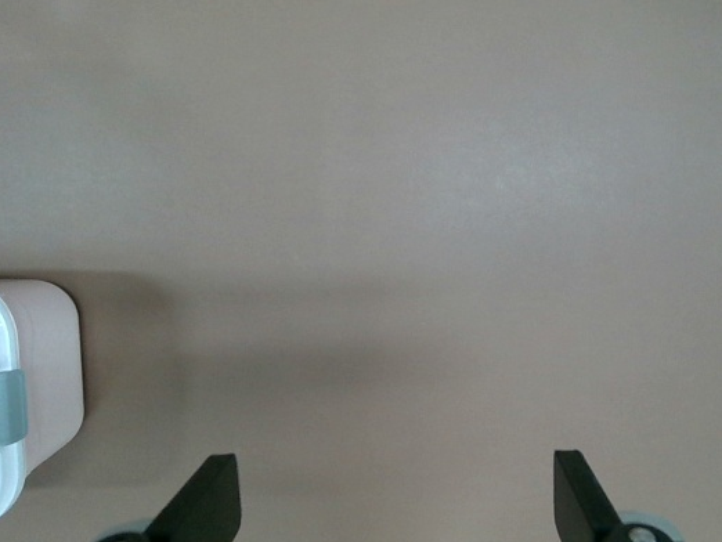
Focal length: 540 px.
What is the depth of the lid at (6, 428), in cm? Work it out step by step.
Physical size: about 18.8 cm
Edges: (6, 306), (6, 510)
Apparent size = 510 - 306 = 204 px
Depth = focal length * physical size / apparent size = 540 * 18.8 / 204 = 49.8 cm
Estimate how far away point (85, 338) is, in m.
0.616
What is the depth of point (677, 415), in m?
0.631
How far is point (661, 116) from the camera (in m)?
0.597
